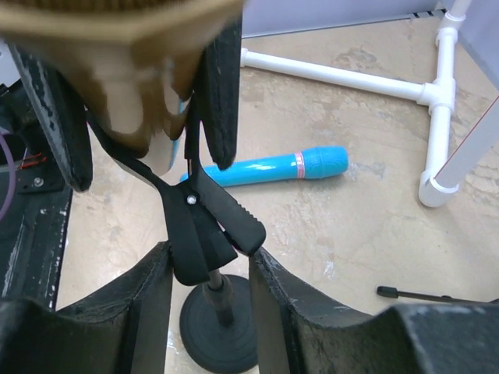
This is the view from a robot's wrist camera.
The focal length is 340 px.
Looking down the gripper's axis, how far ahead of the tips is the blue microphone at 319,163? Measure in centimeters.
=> The blue microphone at 319,163 is 26.0 cm ahead.
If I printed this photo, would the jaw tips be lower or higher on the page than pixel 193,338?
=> In the photo, the jaw tips appear higher than pixel 193,338.
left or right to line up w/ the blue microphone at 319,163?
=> Should be right.
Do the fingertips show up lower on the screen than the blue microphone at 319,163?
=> Yes.
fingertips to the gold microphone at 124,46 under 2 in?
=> no
